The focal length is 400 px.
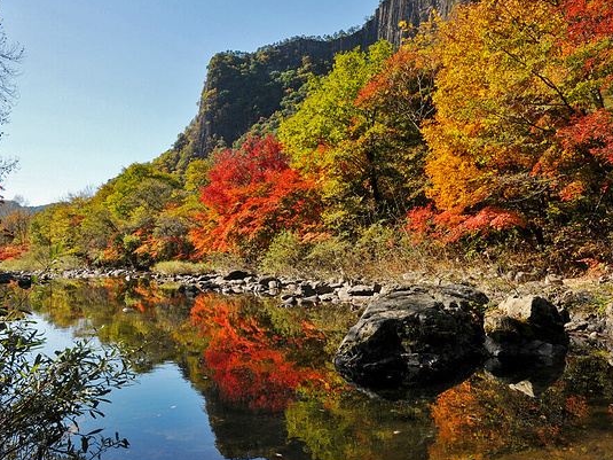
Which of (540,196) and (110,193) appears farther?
(110,193)

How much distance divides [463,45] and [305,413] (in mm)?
10777

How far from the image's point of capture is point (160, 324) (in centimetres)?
975

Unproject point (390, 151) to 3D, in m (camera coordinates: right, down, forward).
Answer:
(3.21, -2.97, 15.31)

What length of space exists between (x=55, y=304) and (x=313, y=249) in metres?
9.14

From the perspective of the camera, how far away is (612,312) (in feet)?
21.2

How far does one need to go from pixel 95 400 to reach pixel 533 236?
40.0ft

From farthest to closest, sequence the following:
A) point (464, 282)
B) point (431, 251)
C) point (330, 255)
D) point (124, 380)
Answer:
point (330, 255), point (431, 251), point (464, 282), point (124, 380)

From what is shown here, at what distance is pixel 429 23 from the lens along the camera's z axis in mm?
13765

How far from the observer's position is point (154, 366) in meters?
6.34

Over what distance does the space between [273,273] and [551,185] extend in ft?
34.5

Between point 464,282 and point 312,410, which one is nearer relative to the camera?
point 312,410

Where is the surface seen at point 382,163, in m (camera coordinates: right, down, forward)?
(2.92, -2.55, 15.42)

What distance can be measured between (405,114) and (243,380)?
39.7ft

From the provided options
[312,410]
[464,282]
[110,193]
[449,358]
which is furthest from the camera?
[110,193]

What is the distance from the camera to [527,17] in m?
9.79

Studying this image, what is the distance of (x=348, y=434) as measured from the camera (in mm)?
3796

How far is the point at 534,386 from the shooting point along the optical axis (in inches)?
186

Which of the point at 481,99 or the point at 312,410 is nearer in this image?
the point at 312,410

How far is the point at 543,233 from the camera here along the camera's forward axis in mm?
11782

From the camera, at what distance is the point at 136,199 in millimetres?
31570

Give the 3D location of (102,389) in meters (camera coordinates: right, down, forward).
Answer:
(-1.20, 0.94, 2.39)

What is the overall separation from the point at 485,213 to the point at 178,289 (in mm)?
12599
